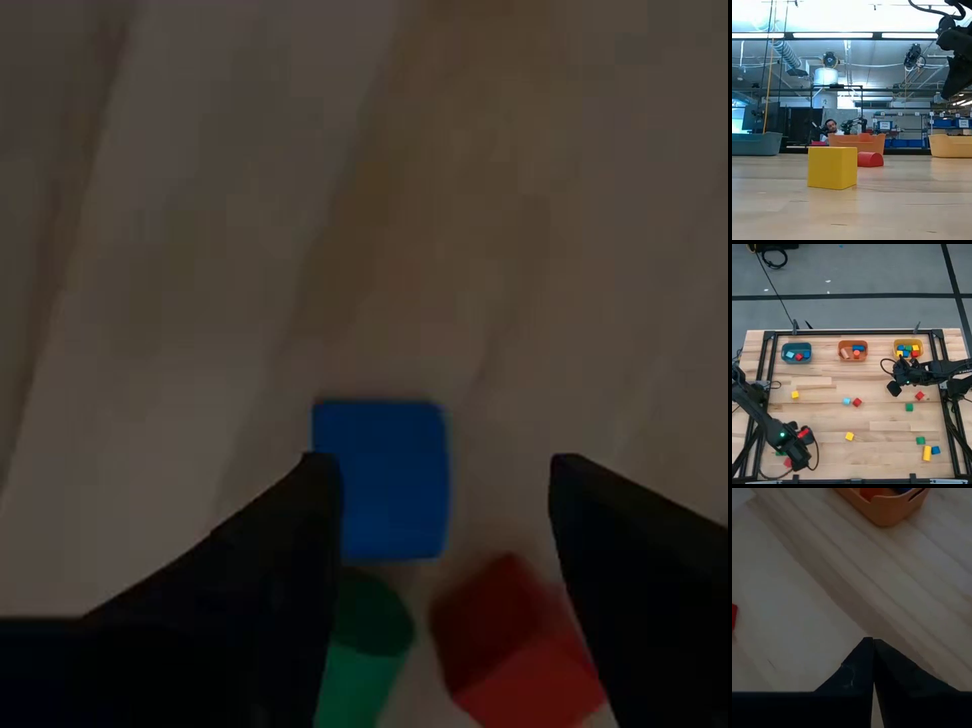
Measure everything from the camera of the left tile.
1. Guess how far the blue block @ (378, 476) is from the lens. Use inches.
Roughly 5.5 in.
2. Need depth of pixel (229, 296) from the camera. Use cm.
Roughly 14.6 cm.
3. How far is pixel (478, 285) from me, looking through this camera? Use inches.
Roughly 5.9 in.
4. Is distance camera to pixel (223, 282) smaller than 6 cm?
No.
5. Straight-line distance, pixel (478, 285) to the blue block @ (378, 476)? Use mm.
Roughly 49 mm.
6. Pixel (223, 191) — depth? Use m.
Roughly 0.139 m.
